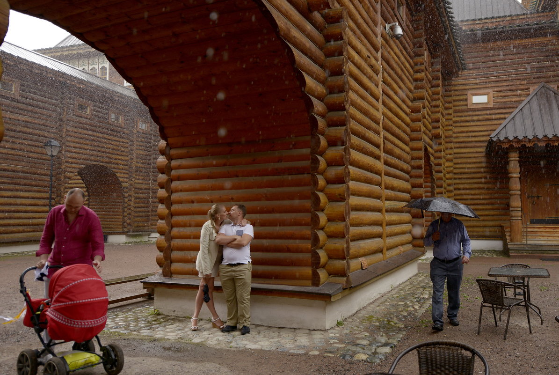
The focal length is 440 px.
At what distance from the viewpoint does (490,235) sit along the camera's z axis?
19.0 meters

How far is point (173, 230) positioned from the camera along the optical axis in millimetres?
7863

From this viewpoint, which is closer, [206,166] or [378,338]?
[378,338]

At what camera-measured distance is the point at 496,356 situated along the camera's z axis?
518 centimetres

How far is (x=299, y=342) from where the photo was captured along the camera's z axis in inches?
226

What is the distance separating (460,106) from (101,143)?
17.7 meters

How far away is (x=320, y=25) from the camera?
6.93m

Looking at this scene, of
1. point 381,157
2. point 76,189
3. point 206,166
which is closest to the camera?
point 76,189

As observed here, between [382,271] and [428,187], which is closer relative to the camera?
[382,271]

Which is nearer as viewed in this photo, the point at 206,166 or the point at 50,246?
the point at 50,246

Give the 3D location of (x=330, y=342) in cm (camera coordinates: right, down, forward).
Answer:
(67, 203, 572)

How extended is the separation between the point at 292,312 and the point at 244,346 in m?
1.08

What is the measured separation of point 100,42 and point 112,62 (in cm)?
52

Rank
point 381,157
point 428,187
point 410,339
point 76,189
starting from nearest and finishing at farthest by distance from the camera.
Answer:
point 76,189 < point 410,339 < point 381,157 < point 428,187

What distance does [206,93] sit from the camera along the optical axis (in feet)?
22.8

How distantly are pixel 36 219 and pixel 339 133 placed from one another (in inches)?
676

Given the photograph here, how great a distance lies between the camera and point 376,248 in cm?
862

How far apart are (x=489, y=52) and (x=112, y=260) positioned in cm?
1830

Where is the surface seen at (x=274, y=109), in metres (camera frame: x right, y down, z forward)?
(-0.07, -1.20, 6.77)

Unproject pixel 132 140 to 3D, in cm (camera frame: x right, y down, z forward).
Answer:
(-820, -260, 2427)

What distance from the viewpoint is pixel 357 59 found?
792 cm

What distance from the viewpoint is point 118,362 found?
14.8 feet

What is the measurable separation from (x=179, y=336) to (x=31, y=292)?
5308 millimetres
